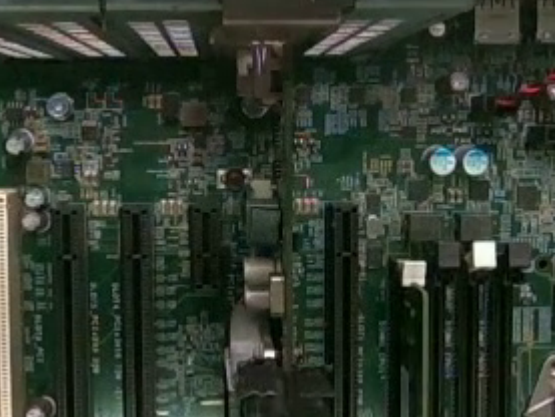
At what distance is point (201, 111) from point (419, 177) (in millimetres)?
69

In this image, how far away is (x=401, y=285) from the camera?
0.233m

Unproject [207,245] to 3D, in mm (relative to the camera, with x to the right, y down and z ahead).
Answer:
(-21, 11, 235)

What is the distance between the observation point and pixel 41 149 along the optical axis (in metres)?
0.234

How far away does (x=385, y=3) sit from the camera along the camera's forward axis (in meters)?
0.129

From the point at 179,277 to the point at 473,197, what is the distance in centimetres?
9.3

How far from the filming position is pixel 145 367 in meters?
0.241

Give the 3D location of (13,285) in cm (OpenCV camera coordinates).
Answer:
(-7.8, 2.3, 22.9)

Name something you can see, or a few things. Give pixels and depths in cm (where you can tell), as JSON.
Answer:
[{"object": "gpu", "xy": [263, 261]}, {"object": "silvery bracket", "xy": [267, 3], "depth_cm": 12.8}]

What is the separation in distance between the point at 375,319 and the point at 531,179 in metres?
0.064

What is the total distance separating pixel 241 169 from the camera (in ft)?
0.784

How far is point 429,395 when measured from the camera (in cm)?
24.9

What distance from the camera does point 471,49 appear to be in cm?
23.9

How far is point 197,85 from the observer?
236 millimetres

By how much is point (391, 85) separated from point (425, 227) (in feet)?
0.145
